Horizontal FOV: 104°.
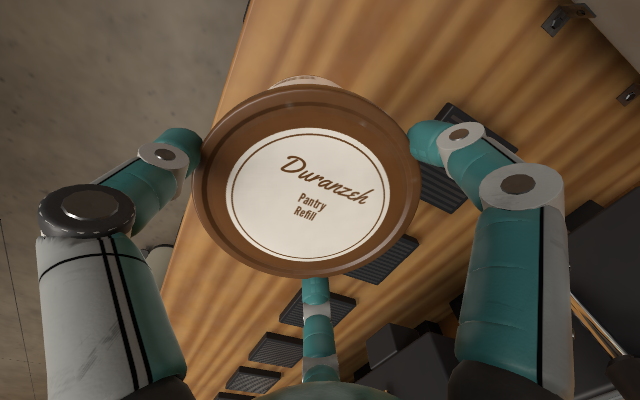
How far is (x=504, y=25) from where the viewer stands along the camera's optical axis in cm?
30.8

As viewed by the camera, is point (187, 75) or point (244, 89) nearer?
point (244, 89)

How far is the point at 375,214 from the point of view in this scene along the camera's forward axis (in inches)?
5.40

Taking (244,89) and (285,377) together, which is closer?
(244,89)

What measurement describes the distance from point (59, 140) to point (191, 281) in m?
1.325

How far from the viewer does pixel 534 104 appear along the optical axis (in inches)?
14.40

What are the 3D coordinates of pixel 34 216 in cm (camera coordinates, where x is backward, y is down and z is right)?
(-151.2, 9.9, -170.6)

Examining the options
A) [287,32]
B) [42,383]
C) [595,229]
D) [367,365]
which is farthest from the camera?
[42,383]

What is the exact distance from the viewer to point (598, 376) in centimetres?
16.8

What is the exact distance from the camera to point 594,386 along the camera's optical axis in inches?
6.62

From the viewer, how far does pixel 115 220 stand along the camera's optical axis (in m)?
0.063

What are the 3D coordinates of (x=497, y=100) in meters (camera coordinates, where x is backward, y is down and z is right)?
(-0.360, -0.141, 0.252)

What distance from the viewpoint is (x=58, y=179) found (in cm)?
138.1

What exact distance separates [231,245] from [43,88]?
63.66 inches

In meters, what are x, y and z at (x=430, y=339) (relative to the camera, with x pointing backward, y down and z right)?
(-0.288, 0.159, 0.126)

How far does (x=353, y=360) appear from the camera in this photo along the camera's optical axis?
2.674 ft

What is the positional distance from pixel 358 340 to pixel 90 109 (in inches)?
59.68

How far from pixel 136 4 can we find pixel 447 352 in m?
1.431

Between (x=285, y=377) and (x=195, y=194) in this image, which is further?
(x=285, y=377)

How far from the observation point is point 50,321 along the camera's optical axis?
4.7 centimetres

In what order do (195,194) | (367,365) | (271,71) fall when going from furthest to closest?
(367,365) > (271,71) > (195,194)

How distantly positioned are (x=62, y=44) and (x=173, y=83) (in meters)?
0.423

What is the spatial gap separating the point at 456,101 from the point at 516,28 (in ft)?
0.322
